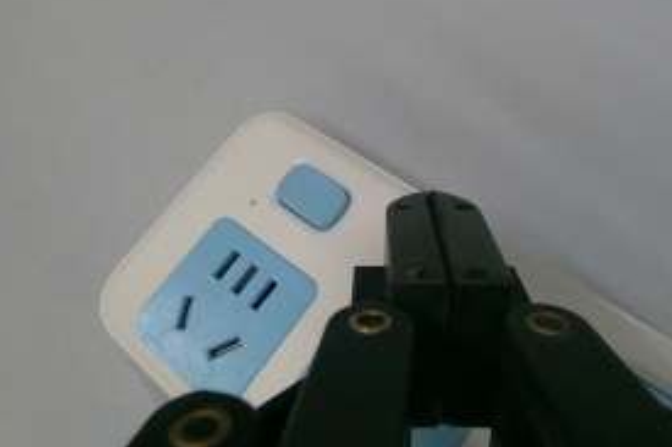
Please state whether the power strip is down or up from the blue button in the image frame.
Down.
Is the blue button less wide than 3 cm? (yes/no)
Yes.
